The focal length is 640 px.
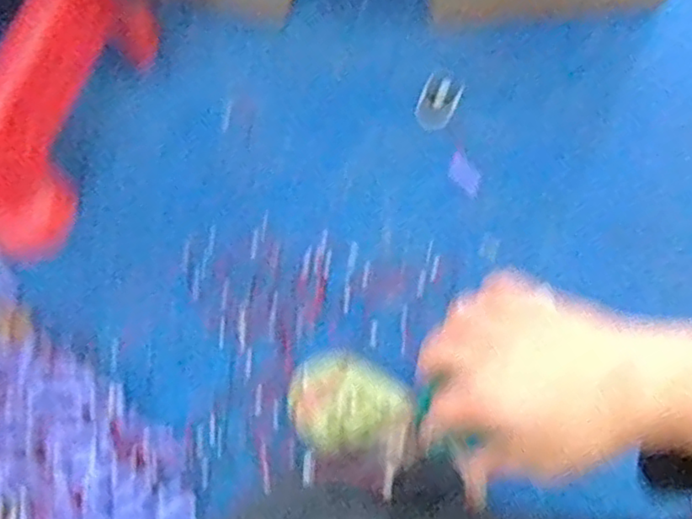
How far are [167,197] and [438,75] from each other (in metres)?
0.411

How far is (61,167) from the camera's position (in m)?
0.836

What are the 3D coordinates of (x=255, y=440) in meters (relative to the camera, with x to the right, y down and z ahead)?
(-0.106, 0.212, 0.757)

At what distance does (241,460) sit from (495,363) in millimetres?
517

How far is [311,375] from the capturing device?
74.4 centimetres

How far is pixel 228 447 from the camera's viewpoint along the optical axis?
756 mm

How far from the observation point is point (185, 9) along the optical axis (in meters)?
0.936

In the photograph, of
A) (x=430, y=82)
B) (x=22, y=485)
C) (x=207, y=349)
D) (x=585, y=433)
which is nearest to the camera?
(x=585, y=433)

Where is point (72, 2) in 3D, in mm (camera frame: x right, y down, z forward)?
(-341, -320, 804)

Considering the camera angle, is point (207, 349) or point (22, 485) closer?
point (22, 485)

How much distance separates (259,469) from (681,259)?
24.59 inches

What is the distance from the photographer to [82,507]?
69.1 centimetres

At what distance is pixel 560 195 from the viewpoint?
903 mm

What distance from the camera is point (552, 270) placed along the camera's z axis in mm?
859

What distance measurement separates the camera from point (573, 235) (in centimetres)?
88.7

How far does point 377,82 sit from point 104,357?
1.760 ft

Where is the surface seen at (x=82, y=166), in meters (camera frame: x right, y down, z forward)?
(-0.348, -0.123, 0.852)

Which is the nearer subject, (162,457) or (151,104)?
(162,457)

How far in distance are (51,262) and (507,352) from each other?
0.711 m

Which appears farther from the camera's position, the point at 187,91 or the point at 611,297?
the point at 187,91

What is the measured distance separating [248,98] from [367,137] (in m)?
0.188

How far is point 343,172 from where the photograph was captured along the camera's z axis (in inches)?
34.53

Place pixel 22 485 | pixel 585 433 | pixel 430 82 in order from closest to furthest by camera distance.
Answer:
pixel 585 433 < pixel 22 485 < pixel 430 82
